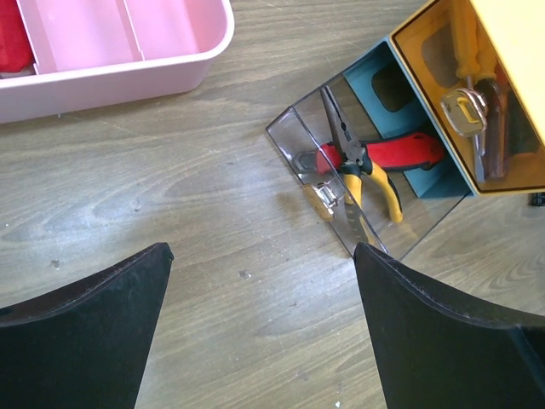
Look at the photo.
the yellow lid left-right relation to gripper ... right
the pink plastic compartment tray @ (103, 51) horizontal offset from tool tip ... left: 13.4 cm
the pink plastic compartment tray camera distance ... 27.1 cm
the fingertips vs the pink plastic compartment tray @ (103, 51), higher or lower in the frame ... lower
